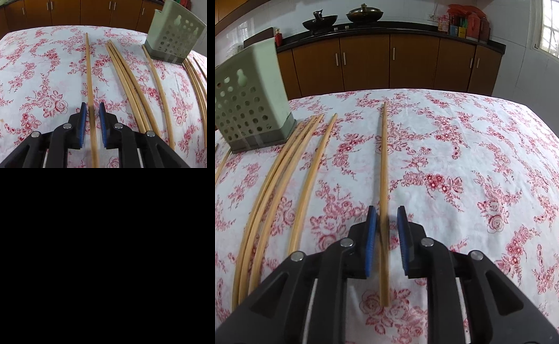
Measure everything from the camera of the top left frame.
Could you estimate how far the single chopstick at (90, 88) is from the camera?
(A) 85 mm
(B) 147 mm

B

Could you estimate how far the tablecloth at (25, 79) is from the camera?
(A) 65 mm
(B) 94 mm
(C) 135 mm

C

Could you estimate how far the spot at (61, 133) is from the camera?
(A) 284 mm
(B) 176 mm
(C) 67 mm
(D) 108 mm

C

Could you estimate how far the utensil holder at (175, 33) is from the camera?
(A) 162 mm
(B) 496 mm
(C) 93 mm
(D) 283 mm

A

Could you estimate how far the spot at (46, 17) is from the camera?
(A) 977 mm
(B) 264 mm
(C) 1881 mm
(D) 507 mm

A

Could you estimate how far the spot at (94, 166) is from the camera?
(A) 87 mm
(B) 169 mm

A

